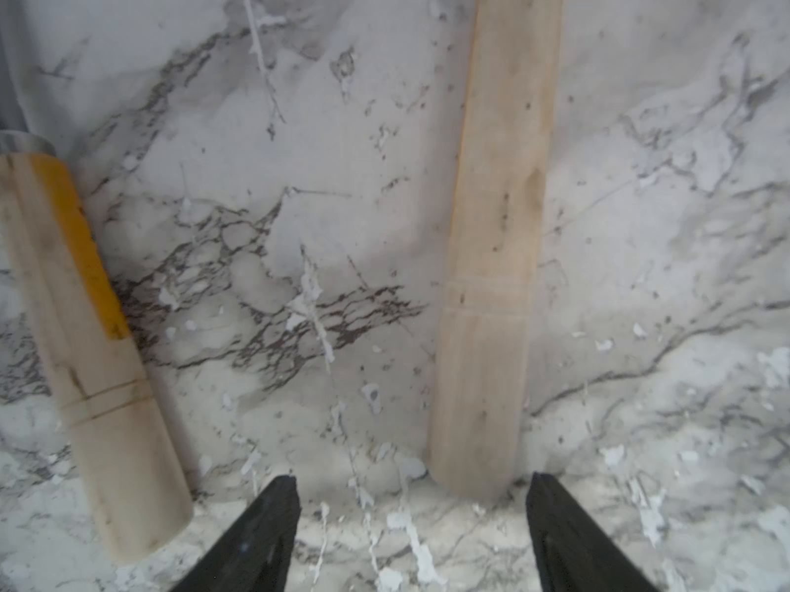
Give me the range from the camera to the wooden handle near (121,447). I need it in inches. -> 4.1 in
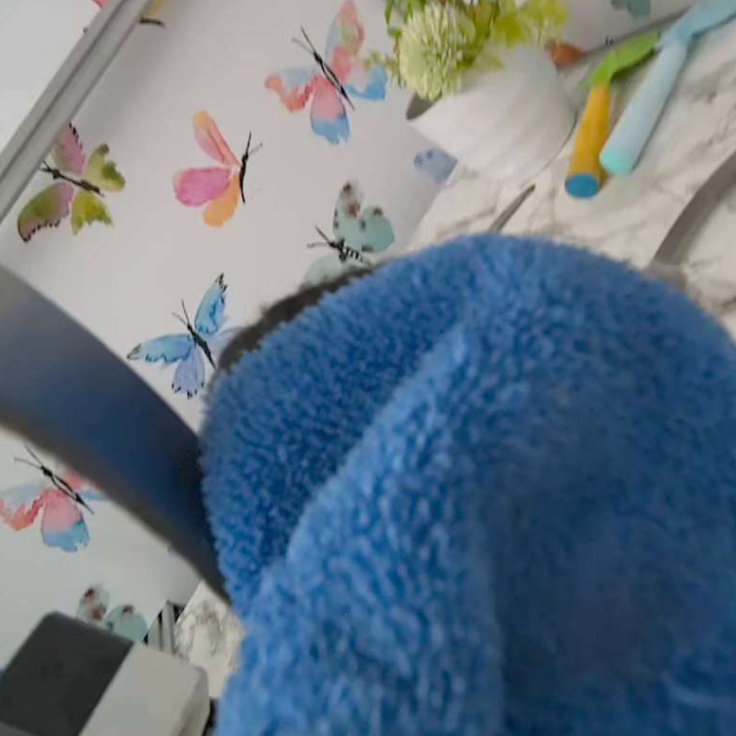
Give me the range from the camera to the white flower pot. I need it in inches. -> 21.4 in
